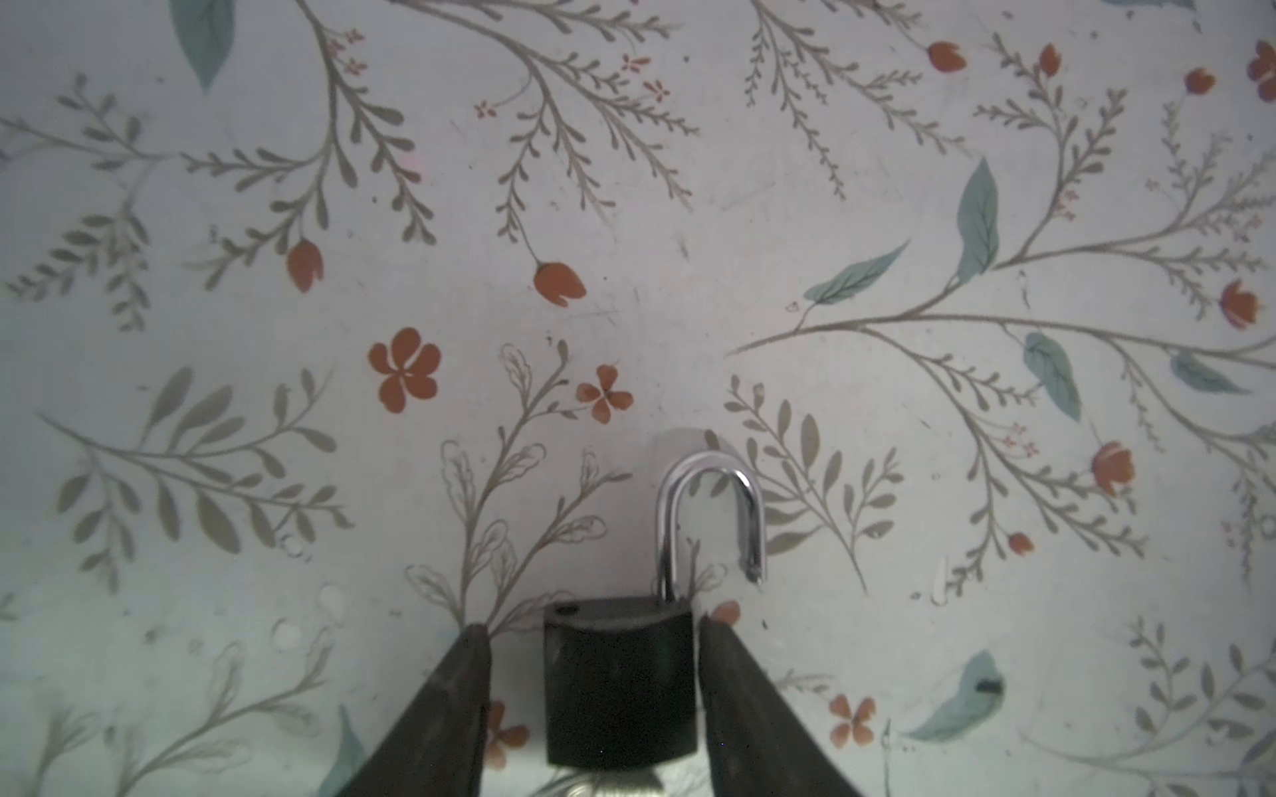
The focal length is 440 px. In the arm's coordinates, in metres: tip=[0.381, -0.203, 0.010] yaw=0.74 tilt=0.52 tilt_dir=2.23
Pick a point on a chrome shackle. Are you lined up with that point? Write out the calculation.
Chrome shackle: pixel (710, 462)
Spot straight below the gripper: (597, 651)
Offset right in the picture ≈ 0.027 m
Offset up in the picture ≈ 0.036 m
Picture right, in the arm's axes = (cos(yaw), sin(yaw)) = (cos(0.74), sin(0.74)) = (0.738, 0.674)
Picture up, in the arm's axes = (-sin(yaw), cos(yaw)) = (-0.674, 0.738)
Move = offset right × picture right + offset up × picture up = 0.027 × (0.738, 0.674) + 0.036 × (-0.674, 0.738) = (-0.004, 0.045) m
Target = tip + move = (0.381, -0.203) + (-0.004, 0.045) = (0.377, -0.158) m
Length of the move = √((-0.004)² + 0.045²) = 0.045 m
Lined up (within 0.02 m)? 0.045 ≥ 0.02, so no
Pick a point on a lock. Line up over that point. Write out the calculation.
Lock: pixel (619, 690)
Spot straight below the gripper: (597, 651)
Offset right in the picture ≈ 0.004 m
Offset up in the picture ≈ -0.005 m
Picture right, in the arm's axes = (cos(yaw), sin(yaw)) = (cos(0.74), sin(0.74)) = (0.738, 0.674)
Picture up, in the arm's axes = (-sin(yaw), cos(yaw)) = (-0.674, 0.738)
Move = offset right × picture right + offset up × picture up = 0.004 × (0.738, 0.674) + (-0.005) × (-0.674, 0.738) = (0.006, -0.001) m
Target = tip + move = (0.381, -0.203) + (0.006, -0.001) = (0.387, -0.204) m
Length of the move = √(0.006² + (-0.001)²) = 0.006 m
Lined up before the move (within 0.02 m)? 0.006 < 0.02, so yes
